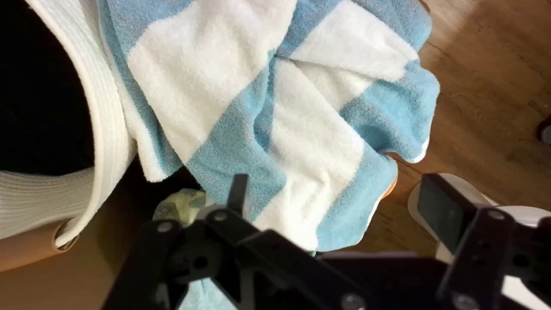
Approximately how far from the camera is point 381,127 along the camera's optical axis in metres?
0.34

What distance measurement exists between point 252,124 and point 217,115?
0.114ft

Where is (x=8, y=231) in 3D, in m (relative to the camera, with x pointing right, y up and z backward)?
(-0.320, -0.090, -0.376)

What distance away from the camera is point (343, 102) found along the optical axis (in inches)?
12.94

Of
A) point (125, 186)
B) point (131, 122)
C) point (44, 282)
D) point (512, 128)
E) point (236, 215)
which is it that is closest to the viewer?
point (236, 215)

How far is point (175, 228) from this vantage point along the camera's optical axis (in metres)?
0.11

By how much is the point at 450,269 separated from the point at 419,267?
1.4cm

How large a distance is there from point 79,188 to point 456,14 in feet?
3.75

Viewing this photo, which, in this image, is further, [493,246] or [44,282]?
[44,282]

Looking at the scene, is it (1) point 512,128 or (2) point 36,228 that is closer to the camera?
(2) point 36,228

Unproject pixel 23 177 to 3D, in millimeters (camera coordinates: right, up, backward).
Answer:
(-382, -33, -475)

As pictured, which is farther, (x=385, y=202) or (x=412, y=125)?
(x=385, y=202)

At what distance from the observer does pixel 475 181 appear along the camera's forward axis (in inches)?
48.07

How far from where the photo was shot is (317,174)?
0.35 m

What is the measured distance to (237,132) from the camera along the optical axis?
29.9 centimetres

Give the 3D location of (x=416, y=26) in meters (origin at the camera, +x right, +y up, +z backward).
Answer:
(0.154, 0.144, -0.351)

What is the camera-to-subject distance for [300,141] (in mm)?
330

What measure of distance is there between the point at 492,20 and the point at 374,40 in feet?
3.19

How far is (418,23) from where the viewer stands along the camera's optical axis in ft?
1.16

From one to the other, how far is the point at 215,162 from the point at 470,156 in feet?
3.81

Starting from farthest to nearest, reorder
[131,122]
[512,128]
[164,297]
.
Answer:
[512,128], [131,122], [164,297]

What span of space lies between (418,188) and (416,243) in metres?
0.26

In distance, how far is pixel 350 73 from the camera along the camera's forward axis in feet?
1.05
